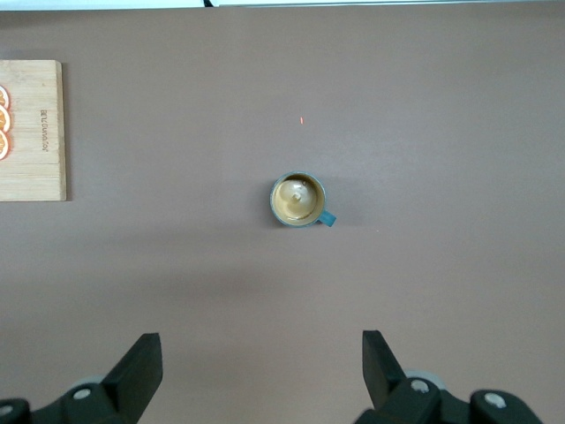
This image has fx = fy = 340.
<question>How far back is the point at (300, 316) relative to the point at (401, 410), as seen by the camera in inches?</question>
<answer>around 20.1 inches</answer>
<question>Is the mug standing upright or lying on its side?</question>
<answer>Standing upright</answer>
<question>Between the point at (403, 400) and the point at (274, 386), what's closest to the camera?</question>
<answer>the point at (403, 400)</answer>
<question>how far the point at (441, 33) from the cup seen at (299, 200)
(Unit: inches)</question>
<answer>around 14.4 inches</answer>
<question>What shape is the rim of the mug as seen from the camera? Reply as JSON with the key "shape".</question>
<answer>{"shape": "round"}</answer>
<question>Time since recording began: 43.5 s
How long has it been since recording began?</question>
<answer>43.5 seconds</answer>
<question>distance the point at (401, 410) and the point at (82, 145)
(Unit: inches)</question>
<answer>around 25.6 inches</answer>
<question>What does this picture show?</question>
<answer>A view from above of a blue-rimmed mug on a plain grey-brown surface, with part of a wooden board at the left and two black gripper fingers at the bottom.</answer>
